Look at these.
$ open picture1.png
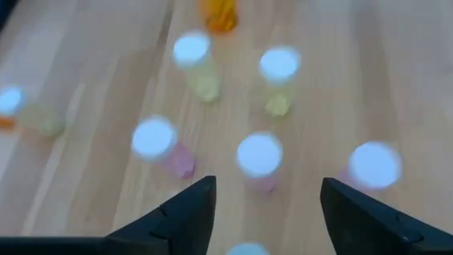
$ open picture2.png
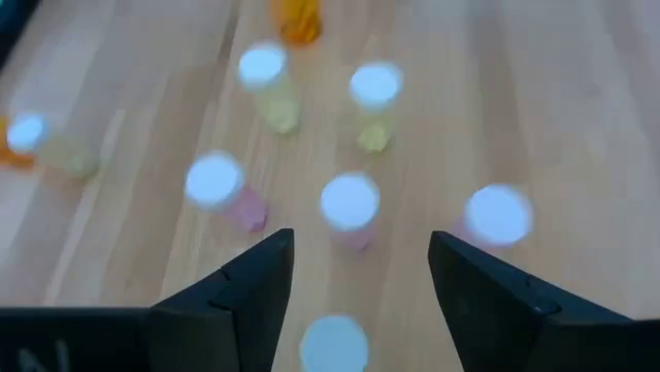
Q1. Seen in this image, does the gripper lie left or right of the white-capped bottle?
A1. Right.

